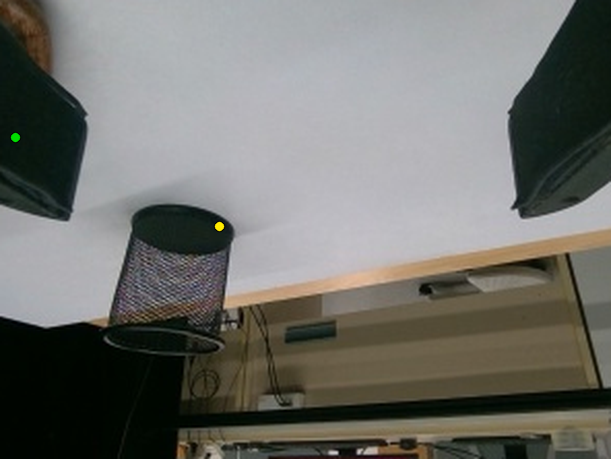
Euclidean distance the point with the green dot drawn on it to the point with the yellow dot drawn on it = 0.29m
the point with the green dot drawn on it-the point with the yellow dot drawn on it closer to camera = The point with the green dot drawn on it
